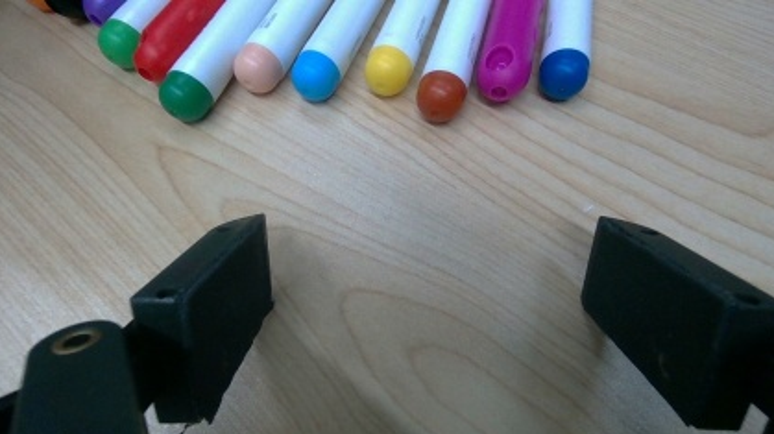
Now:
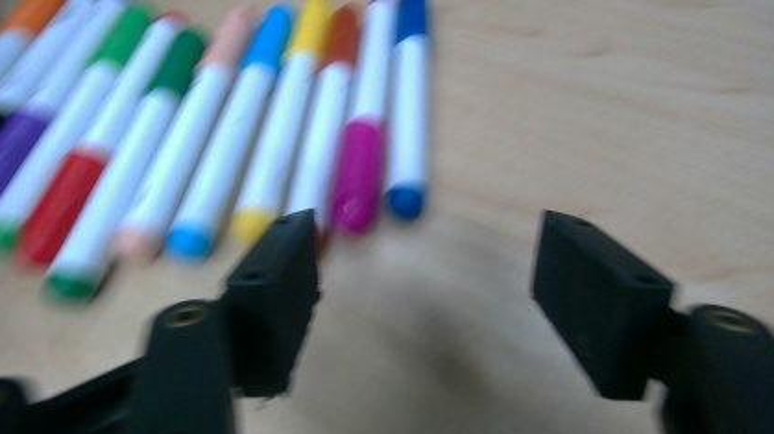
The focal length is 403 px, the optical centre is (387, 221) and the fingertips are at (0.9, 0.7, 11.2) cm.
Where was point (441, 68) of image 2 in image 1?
out of view
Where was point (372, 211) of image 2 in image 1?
[525, 75]
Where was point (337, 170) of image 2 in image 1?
[491, 19]
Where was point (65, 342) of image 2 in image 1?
[172, 154]
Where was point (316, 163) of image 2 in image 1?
[470, 8]
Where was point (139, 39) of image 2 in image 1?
out of view
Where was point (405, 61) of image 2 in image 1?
out of view
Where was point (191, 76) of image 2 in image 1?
out of view
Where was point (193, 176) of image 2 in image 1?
[333, 2]
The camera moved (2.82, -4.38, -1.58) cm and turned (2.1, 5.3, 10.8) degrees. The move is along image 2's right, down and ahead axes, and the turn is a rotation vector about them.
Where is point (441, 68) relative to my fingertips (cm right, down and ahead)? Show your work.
Match in image 1: out of view, so can't triangulate
Depth: about 19.6 cm
Right of the camera = (x - centre x) * depth / focal length = (441 - 387) * 19.6 / 403 = 2.6 cm
Down from the camera = (y - centre y) * depth / focal length = (68 - 221) * 19.6 / 403 = -7.4 cm
Offset = (right, down, depth) - fingertips = (2.6, -7.4, 19.6) - (0.9, 0.7, 11.2) = (1.7, -8.1, 8.4) cm
Would closing now pinch that exact spot? no
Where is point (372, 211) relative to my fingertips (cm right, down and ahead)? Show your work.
Match in image 1: (525, 75)
Lens distortion: small
With the camera's turn undone = (525, 75) rotated by (-2.1, -5.3, -10.8) degrees = (456, 76)
Disparity in y = 76 - 211 = -135 px
Pixels from centre = 76 - 221 = -145 px
Depth = (focal length * move down - pixels from centre * move ahead) / disparity = (403 * (-4.38) - (-145) * (-1.58)) / (-135) = (-1765.14 - 229.1) / (-135) = -1994.24 / (-135) = 14.8 cm
Right of the camera = (x - centre x) * depth / focal length = (372 - 387) * 14.8 / 403 = -0.6 cm
Down from the camera = (y - centre y) * depth / focal length = (211 - 221) * 14.8 / 403 = -0.4 cm
Offset = (right, down, depth) - fingertips = (-0.6, -0.4, 14.8) - (0.9, 0.7, 11.2) = (-1.5, -1.1, 3.6) cm
Would closing now pinch that exact spot? no
